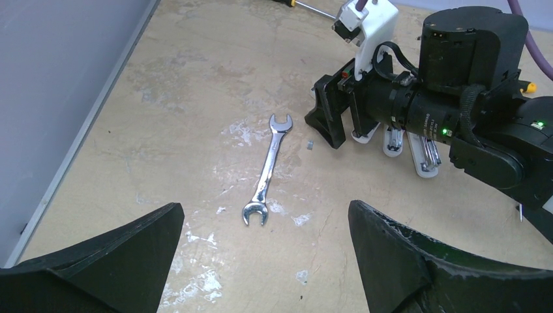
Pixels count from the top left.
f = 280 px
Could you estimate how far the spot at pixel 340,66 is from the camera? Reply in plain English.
Roughly 18.6 inches.
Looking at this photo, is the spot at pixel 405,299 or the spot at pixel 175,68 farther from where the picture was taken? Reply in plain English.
The spot at pixel 175,68 is more distant.
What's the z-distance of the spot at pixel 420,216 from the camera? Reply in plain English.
About 14.9 inches from the camera.
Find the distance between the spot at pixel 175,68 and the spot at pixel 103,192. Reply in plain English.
I get 8.7 inches.
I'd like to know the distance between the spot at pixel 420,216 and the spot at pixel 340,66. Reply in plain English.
approx 10.6 inches
